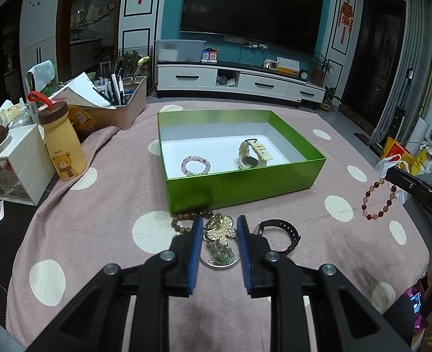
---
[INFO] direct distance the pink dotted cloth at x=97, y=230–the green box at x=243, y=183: 22 cm
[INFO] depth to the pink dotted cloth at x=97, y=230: 22 cm
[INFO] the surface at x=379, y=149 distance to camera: 150 cm
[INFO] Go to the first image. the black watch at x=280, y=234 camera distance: 26 cm
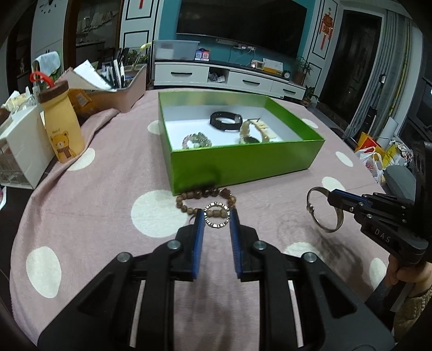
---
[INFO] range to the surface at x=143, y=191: 21 cm
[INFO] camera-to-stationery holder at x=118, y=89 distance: 31 cm
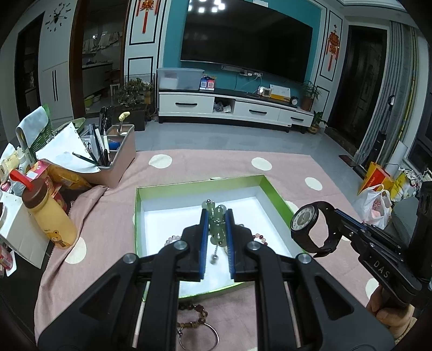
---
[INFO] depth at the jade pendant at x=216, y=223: 12 cm
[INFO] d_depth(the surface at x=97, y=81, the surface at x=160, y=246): 198 cm
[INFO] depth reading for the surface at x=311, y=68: 177 cm
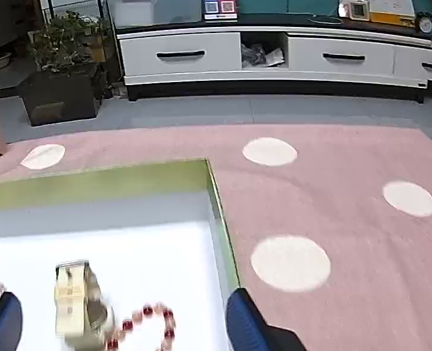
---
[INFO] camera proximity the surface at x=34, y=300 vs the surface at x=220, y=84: the surface at x=34, y=300
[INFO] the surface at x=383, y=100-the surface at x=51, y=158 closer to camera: the surface at x=51, y=158
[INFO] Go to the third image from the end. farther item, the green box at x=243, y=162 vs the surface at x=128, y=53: the surface at x=128, y=53
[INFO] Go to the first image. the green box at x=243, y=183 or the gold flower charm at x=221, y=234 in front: the gold flower charm
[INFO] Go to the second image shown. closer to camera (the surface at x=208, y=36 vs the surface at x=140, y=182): the surface at x=140, y=182
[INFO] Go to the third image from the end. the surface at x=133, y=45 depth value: 137 cm
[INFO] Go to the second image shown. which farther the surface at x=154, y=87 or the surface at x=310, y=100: the surface at x=310, y=100
